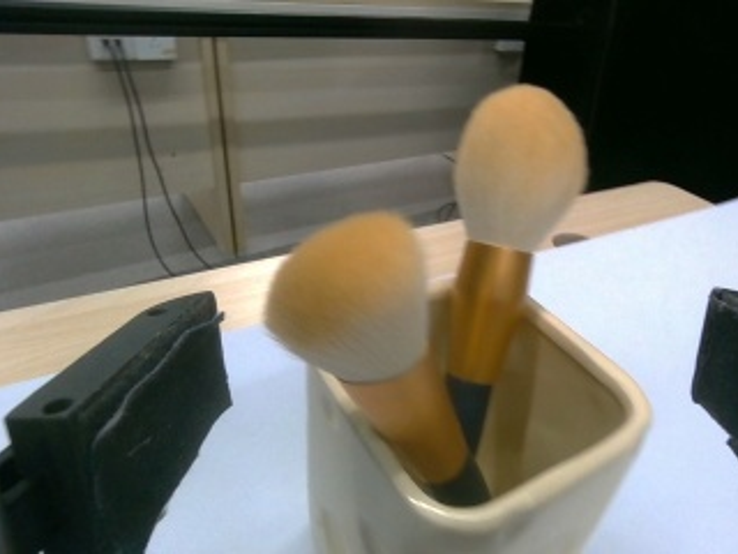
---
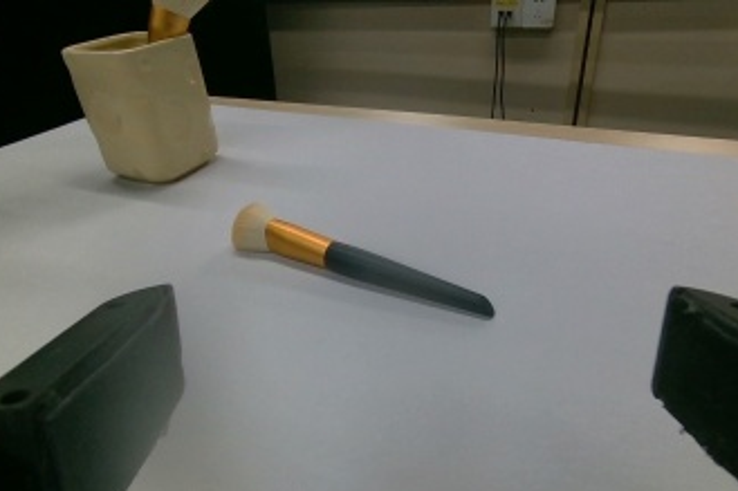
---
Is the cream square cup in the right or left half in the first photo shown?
right
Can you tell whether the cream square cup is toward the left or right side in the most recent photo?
left
